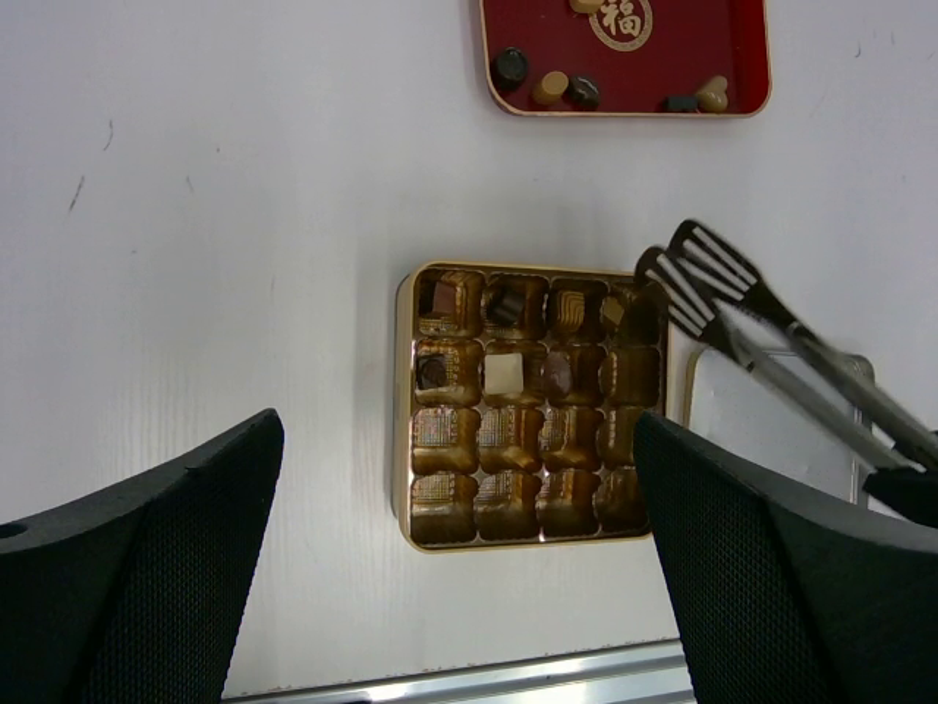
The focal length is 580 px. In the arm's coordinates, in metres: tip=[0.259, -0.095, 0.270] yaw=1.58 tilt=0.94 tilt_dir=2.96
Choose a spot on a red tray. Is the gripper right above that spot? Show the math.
Red tray: pixel (689, 43)
Where the gripper would land: (369, 394)
Error right in the image ≈ 0.250 m
Error up in the image ≈ 0.277 m
Image right, in the arm's axes = (cos(yaw), sin(yaw)) = (cos(1.58), sin(1.58)) = (-0.009, 1.000)
Image up, in the arm's axes = (-sin(yaw), cos(yaw)) = (-1.000, -0.009)
Move = error right × image right + error up × image up = 0.250 × (-0.009, 1.000) + 0.277 × (-1.000, -0.009) = (-0.279, 0.248) m
Goal = tip + move = (0.259, -0.095) + (-0.279, 0.248) = (-0.020, 0.153) m
Length of the move = √((-0.279)² + 0.248²) = 0.373 m
Lined up (within 0.02 m)? 0.373 ≥ 0.02, so no
